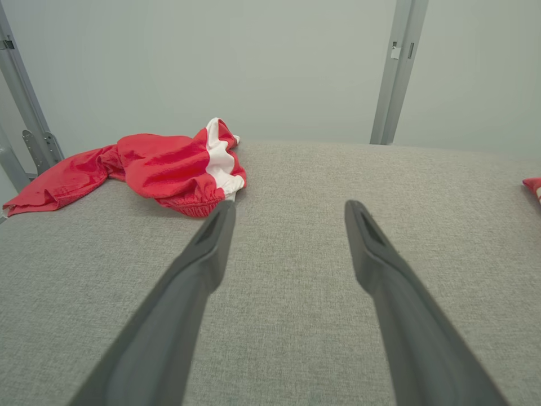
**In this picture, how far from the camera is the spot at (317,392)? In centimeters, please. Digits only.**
16.1

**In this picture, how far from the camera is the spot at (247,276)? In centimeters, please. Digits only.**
22.1

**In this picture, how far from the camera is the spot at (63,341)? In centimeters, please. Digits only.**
18.3

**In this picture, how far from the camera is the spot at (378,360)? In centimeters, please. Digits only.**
17.2

